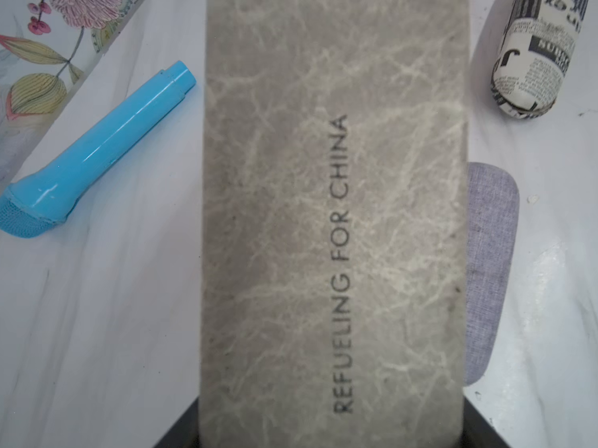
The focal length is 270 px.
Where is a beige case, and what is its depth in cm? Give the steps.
Position in the image: (334, 168)
Edge pixels: (203, 237), (465, 239)
Apparent size = √((465 - 203)² + (239 - 237)²) = 262 px
Actual size ≈ 6.4 cm
Depth = focal length · actual size / apparent size = 270 · 6.4 / 262 = 6.6 cm
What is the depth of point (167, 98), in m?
0.291
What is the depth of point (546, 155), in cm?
24.0
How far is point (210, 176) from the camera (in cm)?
6.6
